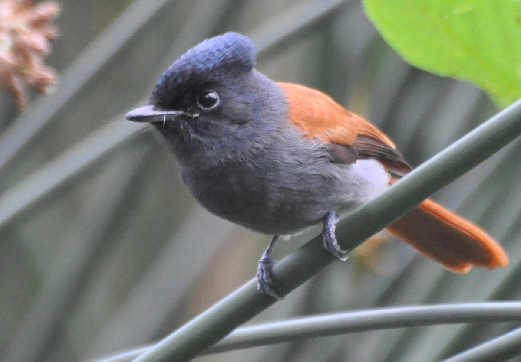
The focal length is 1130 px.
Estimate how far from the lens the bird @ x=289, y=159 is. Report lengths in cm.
34.4 centimetres
